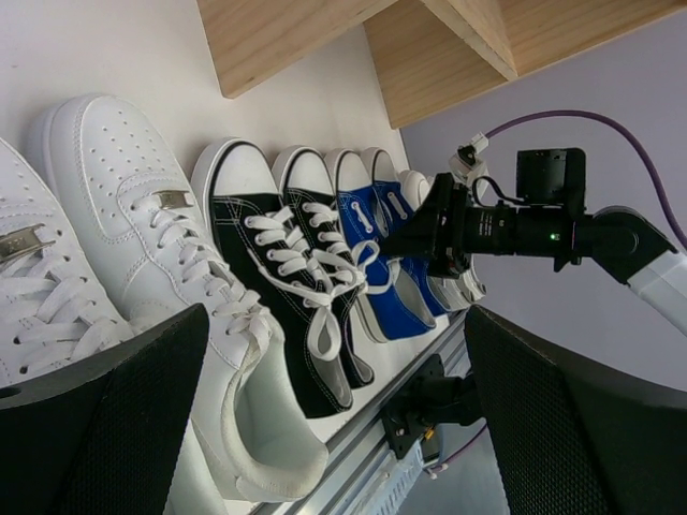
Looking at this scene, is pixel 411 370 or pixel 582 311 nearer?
pixel 411 370

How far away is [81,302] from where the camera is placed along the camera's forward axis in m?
0.189

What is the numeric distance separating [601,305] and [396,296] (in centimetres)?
45.7

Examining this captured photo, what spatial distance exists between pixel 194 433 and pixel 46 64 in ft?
0.849

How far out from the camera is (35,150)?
241 millimetres

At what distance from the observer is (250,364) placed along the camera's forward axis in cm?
23.4

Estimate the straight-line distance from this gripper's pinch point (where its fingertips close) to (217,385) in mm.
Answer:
109

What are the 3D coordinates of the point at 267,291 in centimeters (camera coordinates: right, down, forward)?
(-6.2, 2.6, 34.4)

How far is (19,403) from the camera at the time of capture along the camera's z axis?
6.3 centimetres

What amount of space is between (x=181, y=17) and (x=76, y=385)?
40.6cm

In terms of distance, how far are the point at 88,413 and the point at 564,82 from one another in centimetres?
81.0

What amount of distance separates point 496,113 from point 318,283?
58.1 cm

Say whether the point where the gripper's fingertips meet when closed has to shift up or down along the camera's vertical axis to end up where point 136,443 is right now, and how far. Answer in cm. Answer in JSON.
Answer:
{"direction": "down", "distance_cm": 2.3}

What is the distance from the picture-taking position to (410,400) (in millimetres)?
571

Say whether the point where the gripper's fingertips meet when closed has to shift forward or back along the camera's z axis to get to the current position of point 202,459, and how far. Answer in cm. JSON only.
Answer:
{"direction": "forward", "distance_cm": 7.0}

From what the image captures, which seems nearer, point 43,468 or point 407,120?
point 43,468

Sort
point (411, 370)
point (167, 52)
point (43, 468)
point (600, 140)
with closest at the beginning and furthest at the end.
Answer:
point (43, 468)
point (167, 52)
point (411, 370)
point (600, 140)

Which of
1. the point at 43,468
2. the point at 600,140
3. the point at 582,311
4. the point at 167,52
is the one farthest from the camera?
the point at 582,311

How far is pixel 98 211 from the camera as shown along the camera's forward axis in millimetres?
235

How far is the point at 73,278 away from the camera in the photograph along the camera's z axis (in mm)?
193

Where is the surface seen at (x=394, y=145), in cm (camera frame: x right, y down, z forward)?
(8.6, -19.8, 72.8)

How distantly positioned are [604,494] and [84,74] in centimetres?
36.7

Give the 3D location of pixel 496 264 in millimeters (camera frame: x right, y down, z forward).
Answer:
(298, 9, 825)

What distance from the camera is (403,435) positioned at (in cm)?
54.2

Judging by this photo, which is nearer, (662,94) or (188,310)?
(188,310)

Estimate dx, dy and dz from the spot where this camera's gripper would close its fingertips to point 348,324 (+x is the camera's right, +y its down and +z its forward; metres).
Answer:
(0.007, 0.045, 0.260)

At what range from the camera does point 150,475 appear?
0.101 metres
